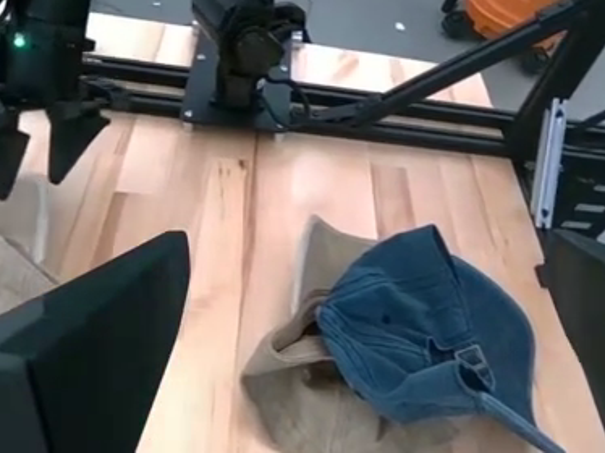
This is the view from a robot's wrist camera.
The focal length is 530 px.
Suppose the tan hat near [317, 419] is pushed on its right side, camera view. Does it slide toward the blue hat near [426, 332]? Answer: no
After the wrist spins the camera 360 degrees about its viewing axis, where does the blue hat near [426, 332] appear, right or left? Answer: right
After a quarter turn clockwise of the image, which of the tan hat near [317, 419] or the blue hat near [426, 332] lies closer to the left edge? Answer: the tan hat
